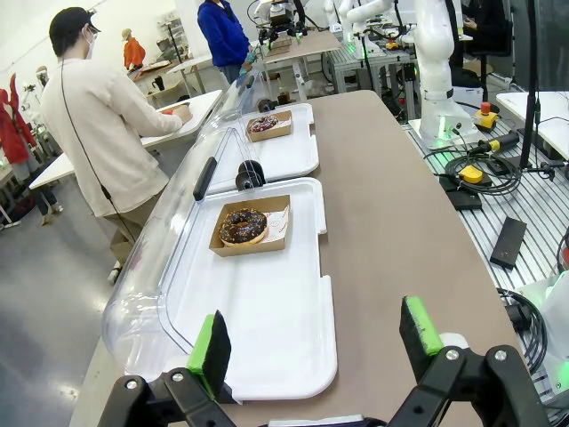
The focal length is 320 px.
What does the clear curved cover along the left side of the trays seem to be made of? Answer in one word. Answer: Plastic
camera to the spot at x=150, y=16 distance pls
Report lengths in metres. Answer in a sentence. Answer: The spot at x=150, y=16 has a depth from the camera of 3.62 m.
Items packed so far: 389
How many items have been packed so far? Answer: 389 items
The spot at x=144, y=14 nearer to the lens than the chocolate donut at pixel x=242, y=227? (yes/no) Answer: no
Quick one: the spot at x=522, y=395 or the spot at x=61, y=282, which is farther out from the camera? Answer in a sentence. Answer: Measured from the camera, the farther of the spot at x=61, y=282 and the spot at x=522, y=395 is the spot at x=61, y=282.
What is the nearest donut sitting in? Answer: The nearest donut is sitting in a small open brown box.
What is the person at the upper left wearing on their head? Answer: The person is wearing a dark cap.
